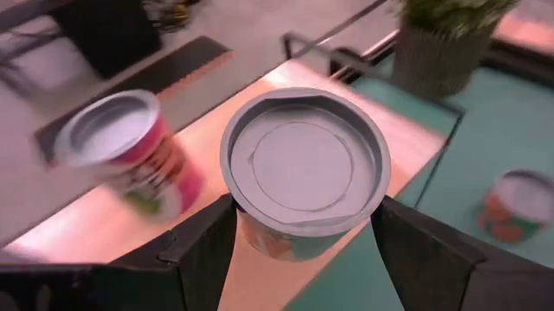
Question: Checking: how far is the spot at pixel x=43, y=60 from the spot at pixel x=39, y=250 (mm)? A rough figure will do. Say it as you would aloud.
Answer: Three thousand one hundred thirty-two millimetres.

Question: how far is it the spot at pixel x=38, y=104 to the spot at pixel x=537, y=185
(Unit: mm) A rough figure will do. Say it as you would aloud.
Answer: Two thousand eight hundred fourteen millimetres.

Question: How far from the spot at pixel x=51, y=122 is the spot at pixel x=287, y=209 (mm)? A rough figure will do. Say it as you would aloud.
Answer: Two thousand four hundred seventy-seven millimetres.

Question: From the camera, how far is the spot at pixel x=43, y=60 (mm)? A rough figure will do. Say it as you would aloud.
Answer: Two thousand five hundred four millimetres.

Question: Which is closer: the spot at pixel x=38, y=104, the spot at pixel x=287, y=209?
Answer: The spot at pixel x=287, y=209.

